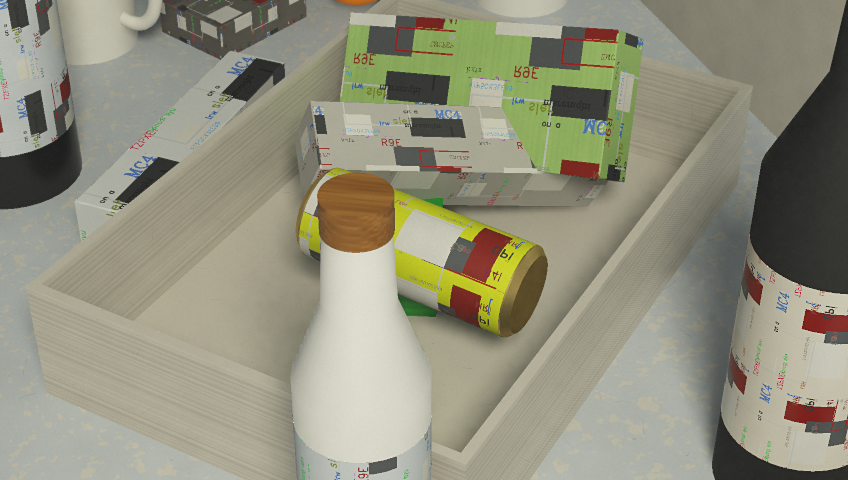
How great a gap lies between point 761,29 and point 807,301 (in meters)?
0.769

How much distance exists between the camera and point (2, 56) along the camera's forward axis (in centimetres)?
91.1

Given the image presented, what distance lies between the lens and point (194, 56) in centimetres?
113.0

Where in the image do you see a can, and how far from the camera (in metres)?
(451, 262), 0.804 metres

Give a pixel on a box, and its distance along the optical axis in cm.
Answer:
(433,154), 89.6 cm

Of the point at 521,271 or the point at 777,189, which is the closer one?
the point at 777,189

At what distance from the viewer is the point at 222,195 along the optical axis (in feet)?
3.042

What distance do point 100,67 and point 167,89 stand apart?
0.201ft

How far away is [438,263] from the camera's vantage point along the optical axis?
31.74 inches

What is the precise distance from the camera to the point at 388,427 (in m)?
0.627

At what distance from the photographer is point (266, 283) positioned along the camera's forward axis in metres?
0.910

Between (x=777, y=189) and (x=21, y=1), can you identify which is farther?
(x=21, y=1)

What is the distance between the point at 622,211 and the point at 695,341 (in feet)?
0.414

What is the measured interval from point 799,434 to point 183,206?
37.8 centimetres

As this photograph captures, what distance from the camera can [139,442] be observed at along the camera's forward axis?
2.648 ft

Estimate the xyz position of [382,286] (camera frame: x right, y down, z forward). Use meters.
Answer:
(-0.016, 0.018, 0.603)

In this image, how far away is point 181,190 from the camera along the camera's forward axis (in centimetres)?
88.5

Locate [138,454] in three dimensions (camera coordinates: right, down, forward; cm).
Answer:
(-15.0, 11.3, 80.0)

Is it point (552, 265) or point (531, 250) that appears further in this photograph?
point (552, 265)
